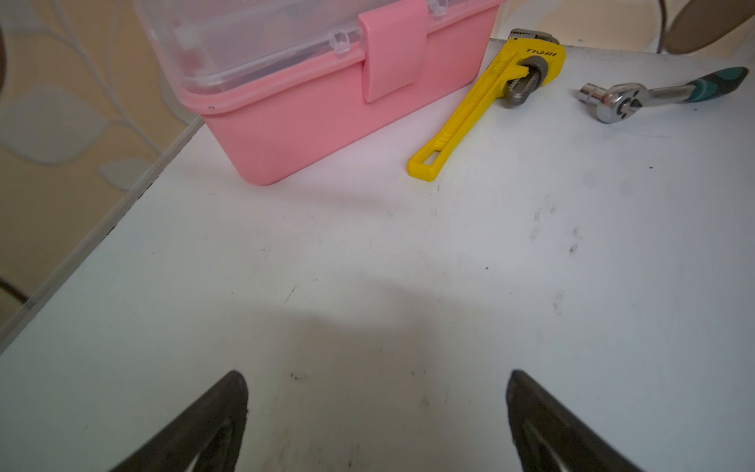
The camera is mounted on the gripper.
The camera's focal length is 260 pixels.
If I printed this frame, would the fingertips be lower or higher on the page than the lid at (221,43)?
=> lower
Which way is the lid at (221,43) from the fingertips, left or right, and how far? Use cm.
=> 8.3 centimetres left
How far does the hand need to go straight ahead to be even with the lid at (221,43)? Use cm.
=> 10.6 centimetres
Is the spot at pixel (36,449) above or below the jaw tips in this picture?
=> below
